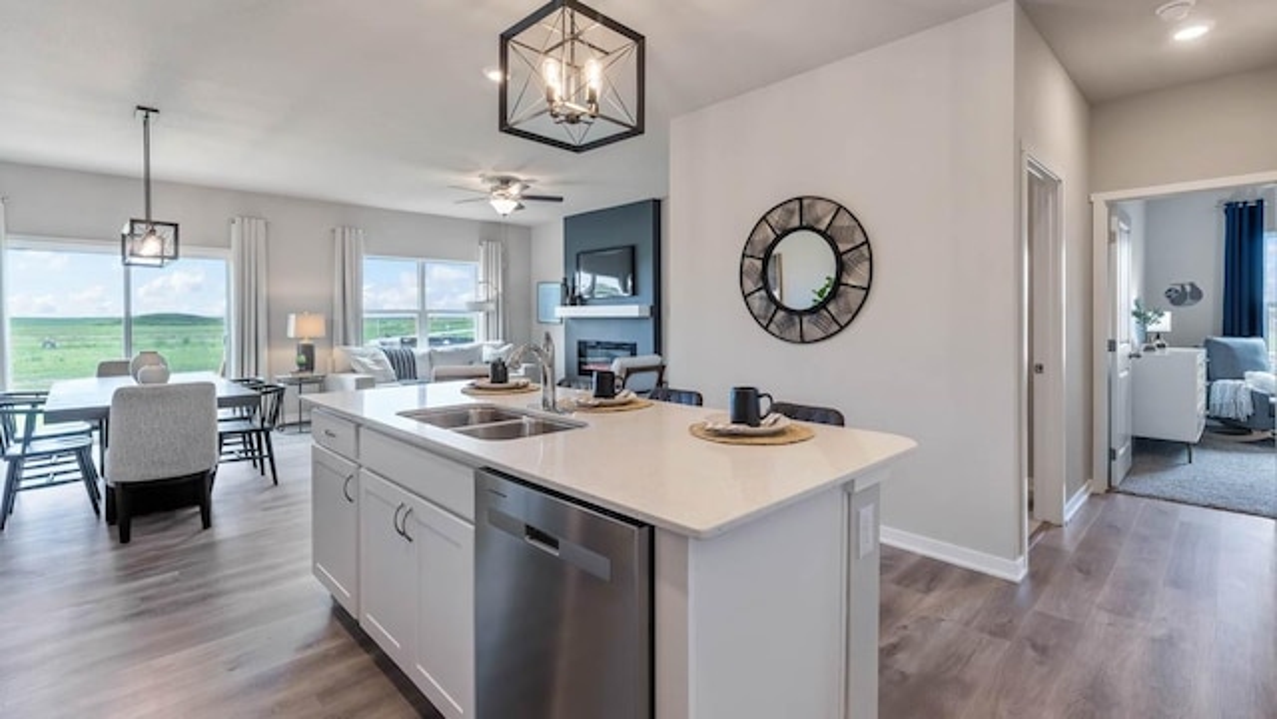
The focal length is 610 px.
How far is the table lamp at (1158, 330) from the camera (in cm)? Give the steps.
Opposite edges: (1163, 310), (1163, 349)
Actual size ≈ 37.3 cm
Size in the image = 349 − 310 = 39 px
Distance from the camera = focal length × actual size / size in the image = 610 × 37.3 / 39 = 583.4 cm
